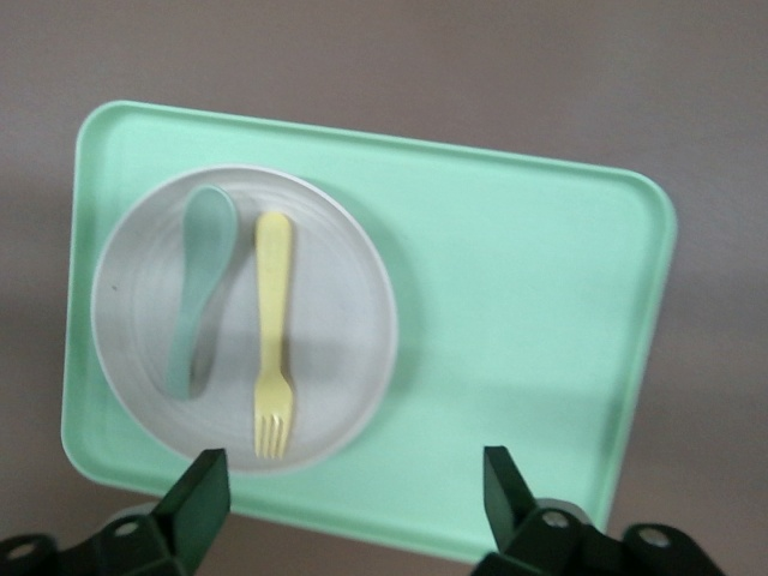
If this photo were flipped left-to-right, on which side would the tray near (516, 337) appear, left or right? left
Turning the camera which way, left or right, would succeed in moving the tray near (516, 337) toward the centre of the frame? right
